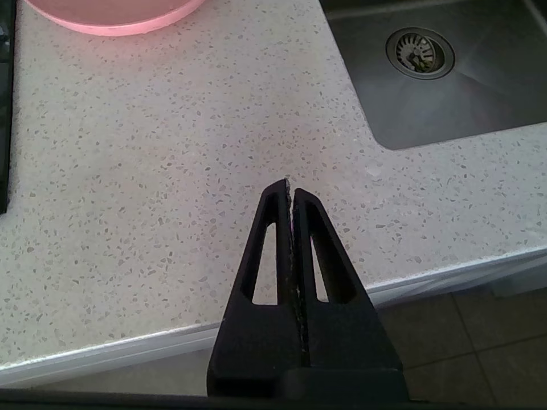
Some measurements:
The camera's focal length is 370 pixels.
Check whether the distance from the camera to the surface at <204, 158> exceeds 20 cm. True or false? Answer: true
How much distance separates the camera from the surface at <196, 218>? Use a full sentence. Answer: The picture puts the surface at <196, 218> at a depth of 26.6 cm.
If I'm looking through this camera, how far away is the surface at <85, 142>? Use a full sentence. Answer: The distance from the camera to the surface at <85, 142> comes out to 28.3 cm.
What distance is there between the surface at <524, 363> and the surface at <85, 142>? Use a full sentence. Answer: The surface at <524, 363> and the surface at <85, 142> sit about 125.1 cm from each other.
